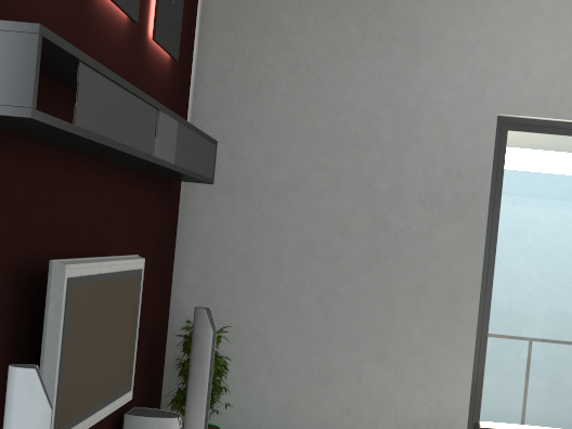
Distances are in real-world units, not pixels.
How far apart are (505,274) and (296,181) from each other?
1684mm

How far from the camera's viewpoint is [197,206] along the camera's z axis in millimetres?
7096

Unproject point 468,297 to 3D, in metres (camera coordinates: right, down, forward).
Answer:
(1.33, 0.60, 6.91)

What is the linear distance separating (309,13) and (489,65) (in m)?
1.36

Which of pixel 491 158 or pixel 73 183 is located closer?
pixel 73 183

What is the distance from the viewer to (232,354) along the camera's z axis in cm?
705

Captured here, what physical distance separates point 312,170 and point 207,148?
101cm

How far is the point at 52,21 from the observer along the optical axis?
13.5 ft

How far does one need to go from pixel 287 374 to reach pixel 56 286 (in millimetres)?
3336

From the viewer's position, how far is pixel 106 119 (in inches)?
157

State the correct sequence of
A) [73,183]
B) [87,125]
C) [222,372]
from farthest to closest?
[222,372]
[73,183]
[87,125]

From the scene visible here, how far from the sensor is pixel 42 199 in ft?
13.7

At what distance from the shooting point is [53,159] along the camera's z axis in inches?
168

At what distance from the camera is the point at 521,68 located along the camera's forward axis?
273 inches

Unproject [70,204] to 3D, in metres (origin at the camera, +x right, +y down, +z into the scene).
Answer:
(-1.01, -0.05, 4.57)

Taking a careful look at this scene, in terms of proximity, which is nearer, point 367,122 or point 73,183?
point 73,183

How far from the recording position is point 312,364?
22.9 feet

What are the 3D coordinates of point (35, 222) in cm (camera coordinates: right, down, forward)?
(-105, 4, 411)

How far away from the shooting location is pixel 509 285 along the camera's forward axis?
6988 mm

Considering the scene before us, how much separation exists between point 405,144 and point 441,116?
0.33 meters

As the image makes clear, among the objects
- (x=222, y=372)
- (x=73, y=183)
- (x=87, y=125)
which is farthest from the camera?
(x=222, y=372)

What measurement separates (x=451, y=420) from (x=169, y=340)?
2.14 m

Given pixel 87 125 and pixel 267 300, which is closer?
pixel 87 125
